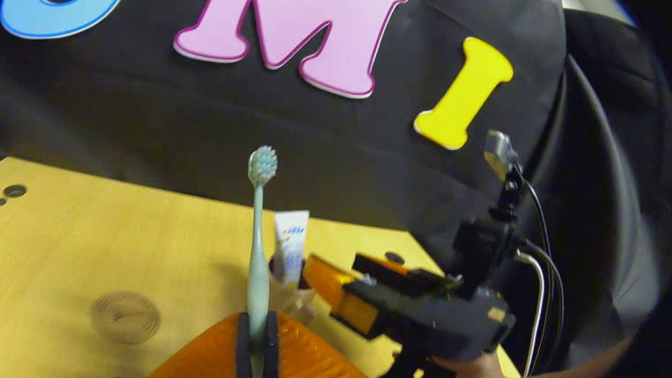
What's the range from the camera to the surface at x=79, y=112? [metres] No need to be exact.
0.35m

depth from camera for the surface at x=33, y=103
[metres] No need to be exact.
0.28m

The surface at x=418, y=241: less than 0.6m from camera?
no

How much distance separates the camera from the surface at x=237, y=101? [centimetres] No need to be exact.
46cm

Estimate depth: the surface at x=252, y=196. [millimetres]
596mm

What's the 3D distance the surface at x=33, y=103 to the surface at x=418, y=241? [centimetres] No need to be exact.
104cm

